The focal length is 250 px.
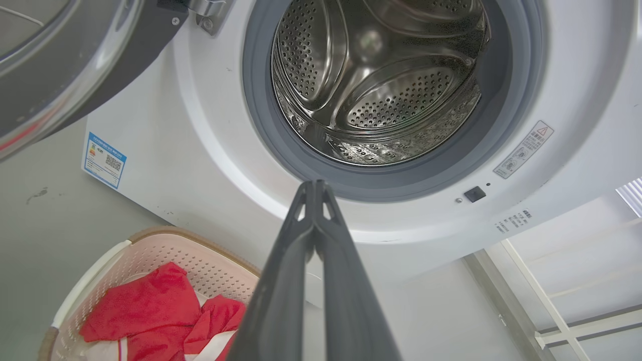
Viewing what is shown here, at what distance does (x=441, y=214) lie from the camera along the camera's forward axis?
1.297 ft

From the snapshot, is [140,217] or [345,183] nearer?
[345,183]

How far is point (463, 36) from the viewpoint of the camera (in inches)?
22.38

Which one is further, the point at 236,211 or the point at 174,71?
the point at 236,211

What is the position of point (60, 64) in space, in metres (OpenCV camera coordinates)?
(-0.157, -0.067, 0.142)

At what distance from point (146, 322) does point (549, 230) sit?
199.4 centimetres

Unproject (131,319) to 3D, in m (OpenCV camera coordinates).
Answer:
(-0.277, 0.214, 0.353)

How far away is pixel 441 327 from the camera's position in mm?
941

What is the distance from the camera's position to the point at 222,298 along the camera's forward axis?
1.501ft

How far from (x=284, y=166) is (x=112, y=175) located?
1.096 feet

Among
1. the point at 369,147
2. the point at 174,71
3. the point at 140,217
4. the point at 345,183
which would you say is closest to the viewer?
the point at 174,71

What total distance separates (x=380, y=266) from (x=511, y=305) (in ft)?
4.885

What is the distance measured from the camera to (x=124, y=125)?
370 mm

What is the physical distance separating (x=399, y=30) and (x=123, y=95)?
0.580 meters

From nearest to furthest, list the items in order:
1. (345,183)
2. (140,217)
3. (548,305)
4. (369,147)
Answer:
(345,183) → (140,217) → (369,147) → (548,305)

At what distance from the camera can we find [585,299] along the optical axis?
1.355 metres

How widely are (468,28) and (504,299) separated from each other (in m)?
1.533

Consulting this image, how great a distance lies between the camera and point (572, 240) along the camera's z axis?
4.577ft

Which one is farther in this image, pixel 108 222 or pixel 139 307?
pixel 108 222

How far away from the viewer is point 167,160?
39.9 cm

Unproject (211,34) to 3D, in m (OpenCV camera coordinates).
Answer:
(-0.128, -0.168, 0.291)

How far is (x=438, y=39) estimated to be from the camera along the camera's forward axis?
58.6cm

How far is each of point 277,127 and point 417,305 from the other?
91.0cm
